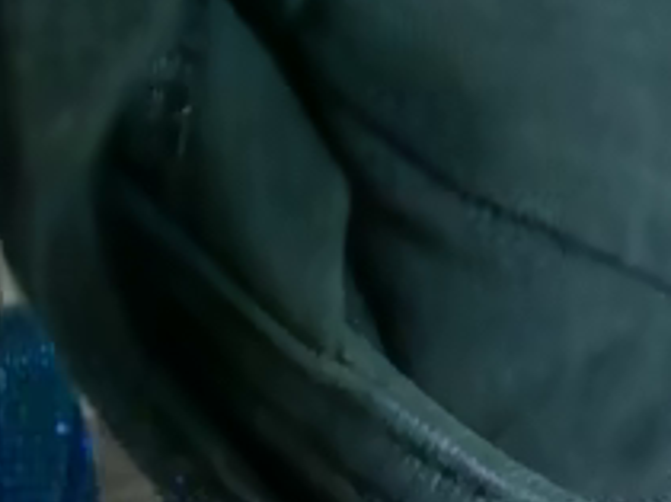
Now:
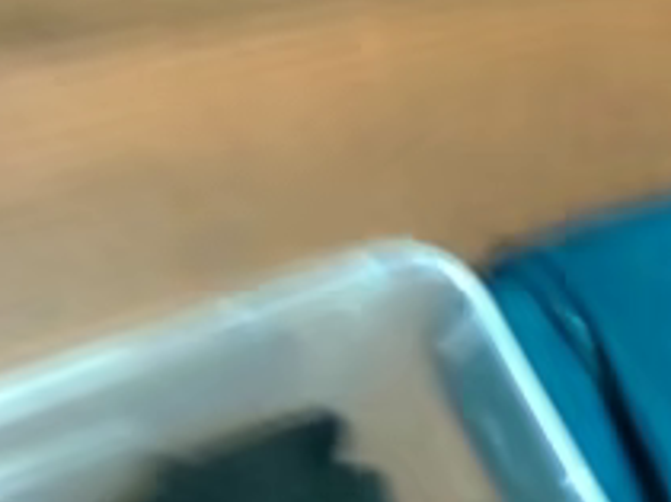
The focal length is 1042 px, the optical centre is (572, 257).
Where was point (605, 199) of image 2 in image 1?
out of view
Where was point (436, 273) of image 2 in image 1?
out of view
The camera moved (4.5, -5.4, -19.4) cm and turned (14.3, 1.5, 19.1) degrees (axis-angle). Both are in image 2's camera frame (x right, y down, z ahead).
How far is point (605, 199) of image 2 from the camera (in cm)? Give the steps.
In image 1: out of view, so can't triangulate
Depth by eye ≈ 55.1 cm
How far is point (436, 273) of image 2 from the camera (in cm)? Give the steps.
In image 1: out of view, so can't triangulate
Depth by eye ≈ 31.2 cm
